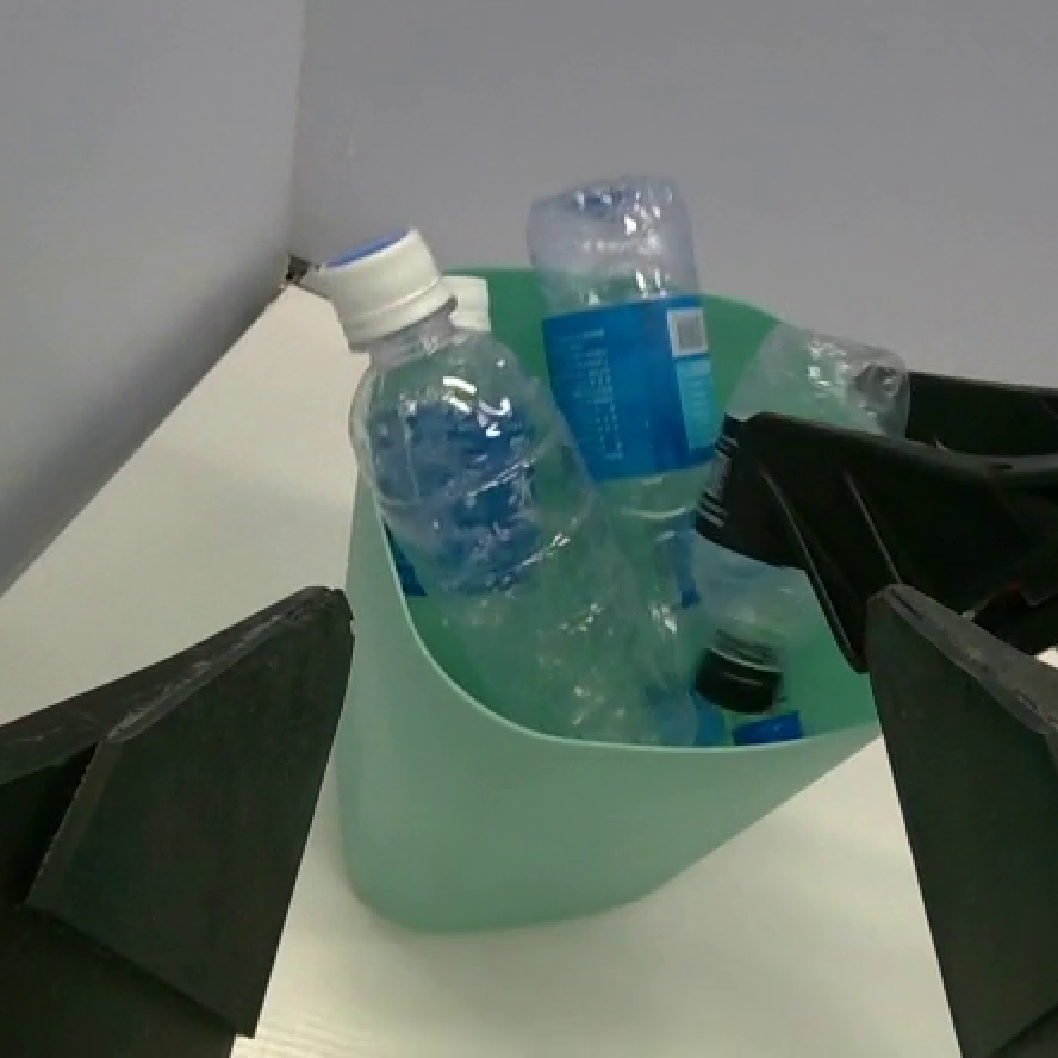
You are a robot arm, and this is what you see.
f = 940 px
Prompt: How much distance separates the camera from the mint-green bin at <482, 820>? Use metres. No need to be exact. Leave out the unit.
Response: 0.33

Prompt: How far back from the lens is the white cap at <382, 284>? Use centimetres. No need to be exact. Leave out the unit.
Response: 25

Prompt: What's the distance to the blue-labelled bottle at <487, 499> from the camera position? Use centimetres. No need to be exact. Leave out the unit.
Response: 29

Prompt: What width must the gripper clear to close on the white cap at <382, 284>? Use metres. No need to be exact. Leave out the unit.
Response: 0.03

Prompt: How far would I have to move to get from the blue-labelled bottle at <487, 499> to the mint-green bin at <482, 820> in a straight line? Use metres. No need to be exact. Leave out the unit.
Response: 0.12

